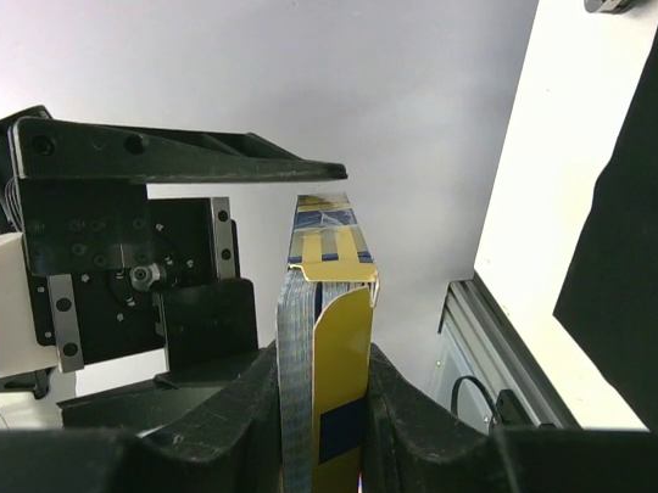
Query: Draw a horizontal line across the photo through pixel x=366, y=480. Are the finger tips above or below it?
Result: above
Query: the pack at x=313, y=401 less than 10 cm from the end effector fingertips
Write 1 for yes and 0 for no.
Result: 1
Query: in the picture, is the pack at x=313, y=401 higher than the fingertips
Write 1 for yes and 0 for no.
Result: 0
